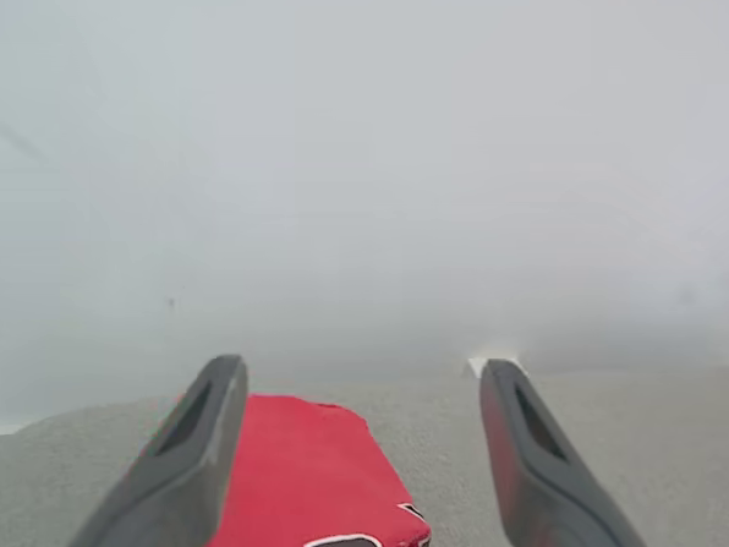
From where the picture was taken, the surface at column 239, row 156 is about 541 mm away.
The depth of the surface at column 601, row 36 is 538 mm.
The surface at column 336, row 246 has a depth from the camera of 616 mm.
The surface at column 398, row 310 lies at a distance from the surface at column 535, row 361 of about 220 mm.
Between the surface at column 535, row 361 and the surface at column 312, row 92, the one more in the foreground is the surface at column 312, row 92.
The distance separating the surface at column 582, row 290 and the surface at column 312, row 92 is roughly 402 mm.
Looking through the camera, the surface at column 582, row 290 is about 717 mm away.
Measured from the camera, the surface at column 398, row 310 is 682 mm away.
